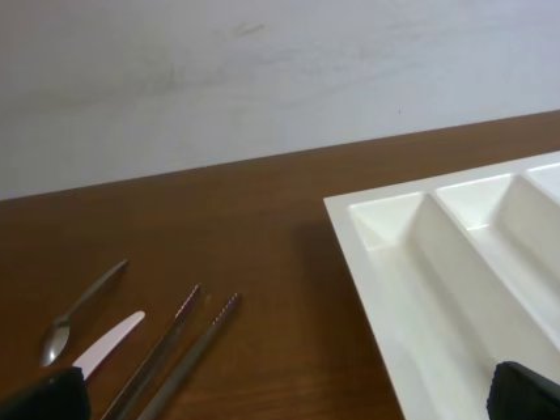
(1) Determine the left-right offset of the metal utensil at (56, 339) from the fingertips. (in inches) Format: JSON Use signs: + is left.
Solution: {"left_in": 7.8}
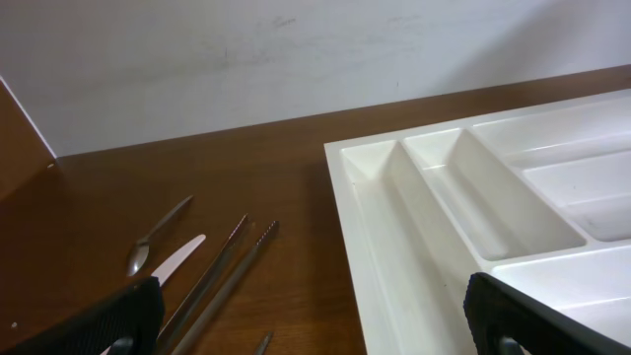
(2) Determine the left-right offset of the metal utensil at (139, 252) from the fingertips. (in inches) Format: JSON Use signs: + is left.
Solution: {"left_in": 7.9}
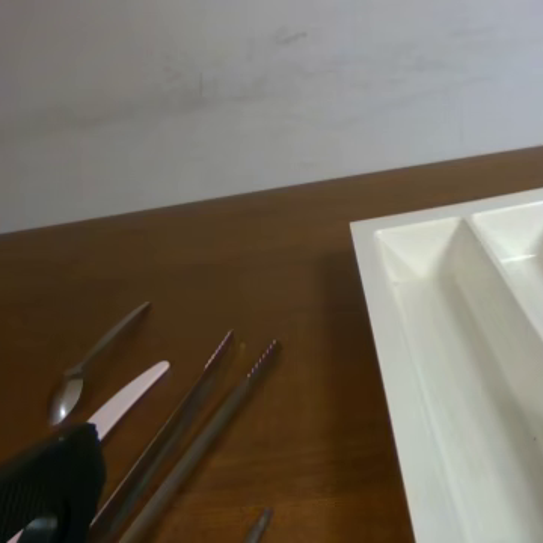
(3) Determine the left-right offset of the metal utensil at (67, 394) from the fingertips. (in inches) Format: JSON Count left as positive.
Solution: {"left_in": 7.8}
